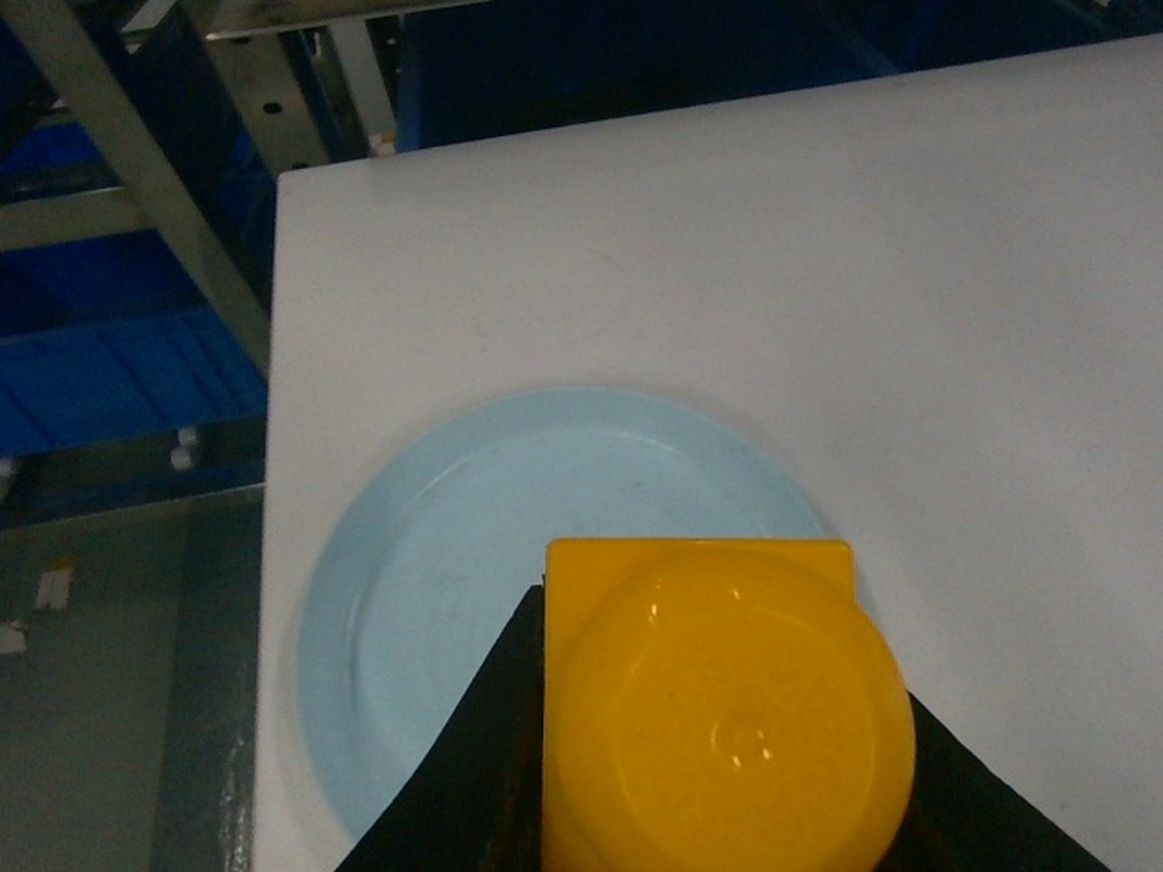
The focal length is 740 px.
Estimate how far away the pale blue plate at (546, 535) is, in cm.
26.0
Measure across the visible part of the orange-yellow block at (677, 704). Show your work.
Physical size ≈ 3.4 cm
Edge pixels: (544, 704), (911, 704)
Size in pixels = 911 − 544 = 367 px
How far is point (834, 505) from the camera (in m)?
0.273
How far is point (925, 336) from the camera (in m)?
0.316
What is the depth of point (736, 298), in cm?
33.2
